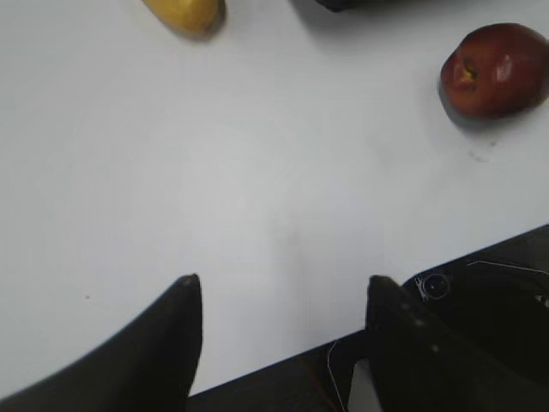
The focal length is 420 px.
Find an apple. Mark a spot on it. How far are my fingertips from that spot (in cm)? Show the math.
Where the fingertips would meet: at (284, 316), depth ≈ 12.0 cm
Apple: at (496, 68), depth ≈ 29.5 cm
Ahead = object depth − fingertip depth = 29.5 − 12.0 = 17.5 cm
Right of the fingertips ≈ 15.1 cm
Down from the fingertips ≈ -12.1 cm
Total distance = √(ahead² + right² + down²) = √(17.5² + 15.1² + (-12.1)²) = 26.1 cm
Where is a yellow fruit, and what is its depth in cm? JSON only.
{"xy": [187, 13], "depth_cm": 34.8}
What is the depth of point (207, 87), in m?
0.37
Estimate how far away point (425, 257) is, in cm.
33.2
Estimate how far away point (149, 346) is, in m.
0.08
